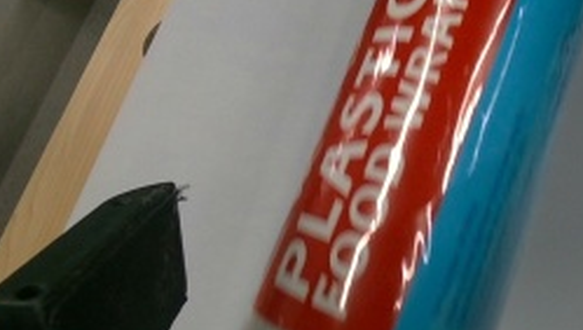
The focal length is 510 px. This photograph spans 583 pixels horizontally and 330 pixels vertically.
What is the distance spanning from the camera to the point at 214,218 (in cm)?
33.1

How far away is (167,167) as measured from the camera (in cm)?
36.9

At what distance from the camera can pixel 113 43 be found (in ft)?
1.618

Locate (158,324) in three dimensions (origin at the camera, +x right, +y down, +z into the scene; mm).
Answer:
(-22, 27, 88)

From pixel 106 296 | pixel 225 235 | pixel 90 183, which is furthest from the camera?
pixel 90 183

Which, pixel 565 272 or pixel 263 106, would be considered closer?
pixel 565 272

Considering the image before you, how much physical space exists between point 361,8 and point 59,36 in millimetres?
1510

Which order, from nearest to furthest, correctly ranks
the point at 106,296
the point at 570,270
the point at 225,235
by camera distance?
1. the point at 106,296
2. the point at 570,270
3. the point at 225,235

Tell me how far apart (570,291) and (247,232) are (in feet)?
0.599

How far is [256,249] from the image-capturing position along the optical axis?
0.307 metres

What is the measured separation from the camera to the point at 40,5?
175.9 centimetres

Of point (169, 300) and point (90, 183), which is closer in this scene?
point (169, 300)

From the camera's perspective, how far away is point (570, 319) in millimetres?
212

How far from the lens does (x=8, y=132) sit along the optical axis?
154.5 cm

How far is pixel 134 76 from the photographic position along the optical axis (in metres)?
0.458

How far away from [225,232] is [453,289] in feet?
0.739

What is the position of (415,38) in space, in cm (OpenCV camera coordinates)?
(3.0, -3.1, 12.2)

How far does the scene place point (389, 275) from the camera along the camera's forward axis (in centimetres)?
11.3

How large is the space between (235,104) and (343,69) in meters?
0.082

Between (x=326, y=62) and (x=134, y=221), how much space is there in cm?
27.2

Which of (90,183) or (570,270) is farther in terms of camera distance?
(90,183)

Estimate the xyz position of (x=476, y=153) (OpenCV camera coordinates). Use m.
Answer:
(0.043, -0.003, 0.114)
